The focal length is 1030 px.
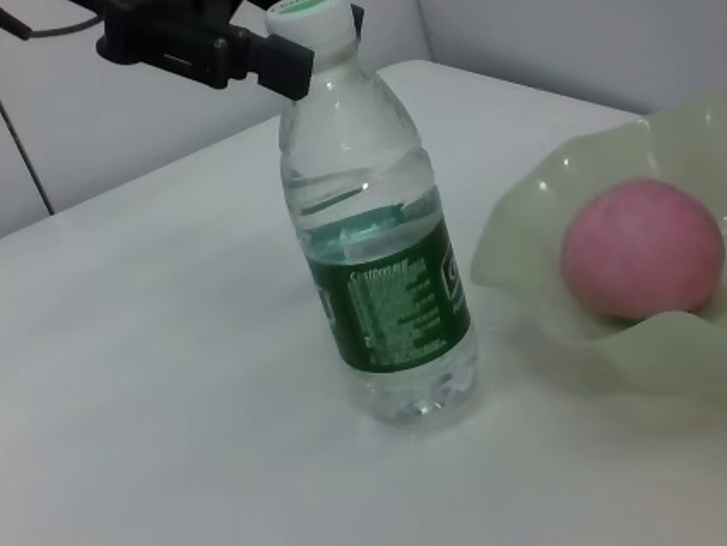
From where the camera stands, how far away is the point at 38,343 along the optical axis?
2.053 feet

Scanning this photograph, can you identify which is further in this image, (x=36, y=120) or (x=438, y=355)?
(x=36, y=120)

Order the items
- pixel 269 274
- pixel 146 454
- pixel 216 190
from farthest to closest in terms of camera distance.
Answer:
1. pixel 216 190
2. pixel 269 274
3. pixel 146 454

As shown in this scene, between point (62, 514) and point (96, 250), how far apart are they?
295 millimetres

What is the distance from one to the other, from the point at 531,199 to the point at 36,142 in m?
0.47

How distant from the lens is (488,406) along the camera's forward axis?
44.7cm

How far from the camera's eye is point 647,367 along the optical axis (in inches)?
15.24

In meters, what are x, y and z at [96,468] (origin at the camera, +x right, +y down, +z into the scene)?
(-0.127, 0.093, 0.491)

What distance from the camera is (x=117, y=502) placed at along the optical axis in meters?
0.46

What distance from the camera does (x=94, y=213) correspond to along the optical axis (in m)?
0.80

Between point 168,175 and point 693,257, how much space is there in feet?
1.62

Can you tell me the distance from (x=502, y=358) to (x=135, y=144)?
0.47 metres

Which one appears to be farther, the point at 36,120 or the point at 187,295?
the point at 36,120

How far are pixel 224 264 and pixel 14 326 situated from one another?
5.57 inches

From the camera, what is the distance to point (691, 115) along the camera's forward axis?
509 mm

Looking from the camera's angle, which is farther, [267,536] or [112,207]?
[112,207]

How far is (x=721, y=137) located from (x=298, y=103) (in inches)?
8.92

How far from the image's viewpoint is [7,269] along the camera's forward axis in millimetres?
743

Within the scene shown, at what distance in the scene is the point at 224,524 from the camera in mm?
427

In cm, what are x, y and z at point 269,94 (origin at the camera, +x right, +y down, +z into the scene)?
(-8.1, -15.3, 88.9)

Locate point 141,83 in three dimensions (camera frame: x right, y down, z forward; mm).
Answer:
(-179, -153, 833)

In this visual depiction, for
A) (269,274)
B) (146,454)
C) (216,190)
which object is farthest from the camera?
(216,190)

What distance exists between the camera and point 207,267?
25.64 inches
